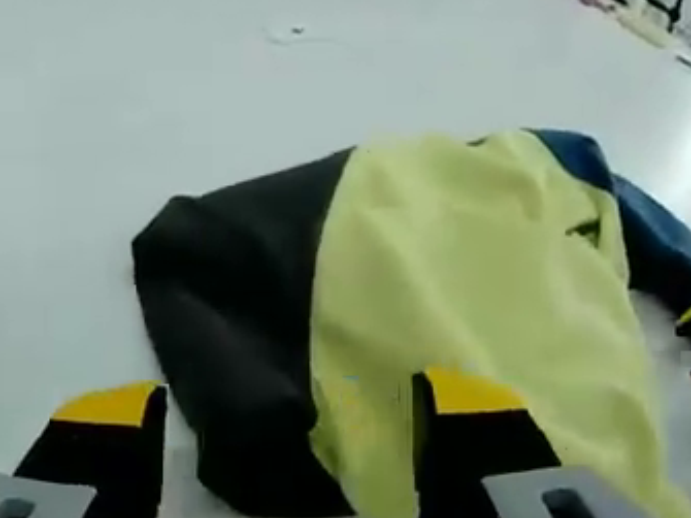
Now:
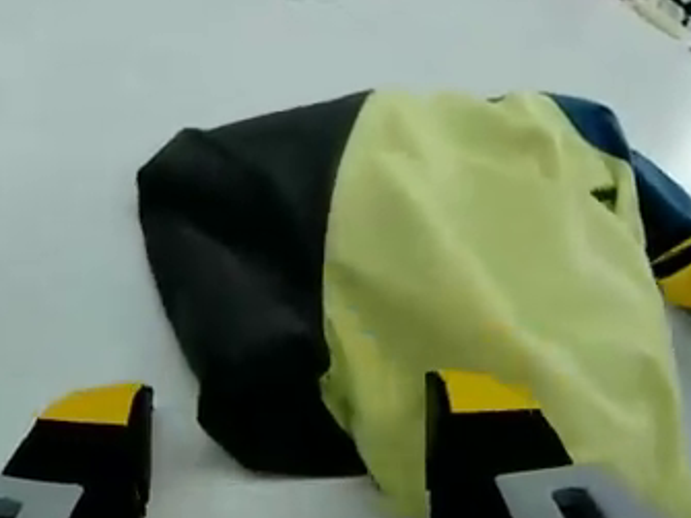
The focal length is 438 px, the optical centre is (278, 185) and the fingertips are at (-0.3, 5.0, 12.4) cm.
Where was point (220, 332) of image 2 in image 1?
[214, 393]
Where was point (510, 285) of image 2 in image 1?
[490, 336]
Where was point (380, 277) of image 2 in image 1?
[365, 334]
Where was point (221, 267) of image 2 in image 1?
[213, 330]
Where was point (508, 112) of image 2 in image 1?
[491, 154]
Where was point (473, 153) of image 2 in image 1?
[456, 197]
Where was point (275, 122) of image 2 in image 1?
[263, 185]
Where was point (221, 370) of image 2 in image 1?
[218, 426]
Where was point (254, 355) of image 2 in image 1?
[247, 413]
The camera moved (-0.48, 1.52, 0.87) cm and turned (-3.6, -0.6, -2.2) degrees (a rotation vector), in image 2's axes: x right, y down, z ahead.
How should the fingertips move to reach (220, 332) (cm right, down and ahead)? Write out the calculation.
Same point in image 1: (214, 393)
Lens distortion: too large to triangulate
Estimated depth ≈ 13.9 cm
Right of the camera ≈ -1.9 cm
Down from the camera ≈ 4.9 cm
From the fingertips = (right, down, depth) - fingertips = (-1.9, 4.9, 13.9) - (-0.3, 5.0, 12.4) = (-1.6, -0.1, 1.5) cm
Would the fingertips close on that exact spot? maybe
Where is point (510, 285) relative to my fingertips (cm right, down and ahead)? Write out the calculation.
Same point in image 1: (490, 336)
Lens distortion: too large to triangulate
Estimated depth ≈ 14.9 cm
Right of the camera ≈ 9.0 cm
Down from the camera ≈ 3.9 cm
From the fingertips = (right, down, depth) - fingertips = (9.0, 3.9, 14.9) - (-0.3, 5.0, 12.4) = (9.3, -1.1, 2.5) cm
Would the fingertips close on that exact spot? no
